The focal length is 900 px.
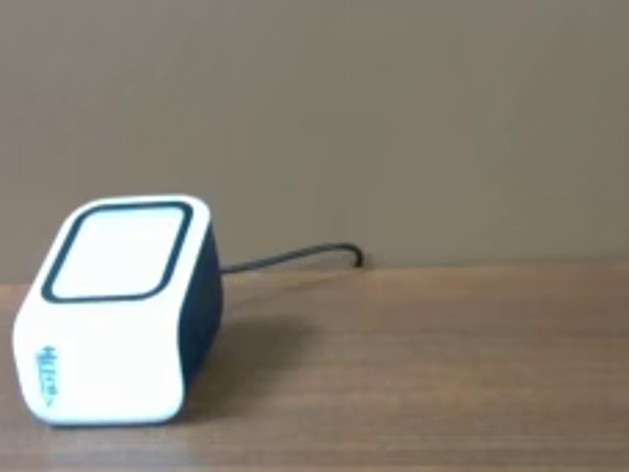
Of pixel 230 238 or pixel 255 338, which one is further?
pixel 230 238

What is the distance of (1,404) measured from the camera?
1.759ft

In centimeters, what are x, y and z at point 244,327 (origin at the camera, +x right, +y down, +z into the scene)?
(-4.2, 5.9, 58.4)

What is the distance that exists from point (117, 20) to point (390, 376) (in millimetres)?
295

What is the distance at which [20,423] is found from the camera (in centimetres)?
51.3

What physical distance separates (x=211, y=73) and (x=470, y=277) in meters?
0.217

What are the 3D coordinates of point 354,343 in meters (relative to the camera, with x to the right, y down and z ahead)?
(0.026, 0.065, 0.538)

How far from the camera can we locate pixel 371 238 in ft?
2.080

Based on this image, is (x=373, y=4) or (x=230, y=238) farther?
(x=230, y=238)

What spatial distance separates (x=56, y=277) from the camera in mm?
515

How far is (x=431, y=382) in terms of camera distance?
1.587ft

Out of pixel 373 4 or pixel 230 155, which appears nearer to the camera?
pixel 373 4

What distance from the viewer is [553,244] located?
605 mm

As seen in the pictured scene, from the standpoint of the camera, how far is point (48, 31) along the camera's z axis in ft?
2.053

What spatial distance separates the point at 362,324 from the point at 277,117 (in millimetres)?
153

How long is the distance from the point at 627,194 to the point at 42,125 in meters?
0.400

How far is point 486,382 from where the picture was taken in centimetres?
47.5

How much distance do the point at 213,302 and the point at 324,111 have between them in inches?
5.99

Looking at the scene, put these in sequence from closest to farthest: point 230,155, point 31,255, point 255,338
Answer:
1. point 255,338
2. point 230,155
3. point 31,255

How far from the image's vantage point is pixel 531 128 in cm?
57.8

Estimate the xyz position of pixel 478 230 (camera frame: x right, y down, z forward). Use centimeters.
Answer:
(11.5, -0.4, 61.3)

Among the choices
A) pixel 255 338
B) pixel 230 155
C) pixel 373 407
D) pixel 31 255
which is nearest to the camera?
pixel 373 407

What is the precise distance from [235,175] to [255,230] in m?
0.042
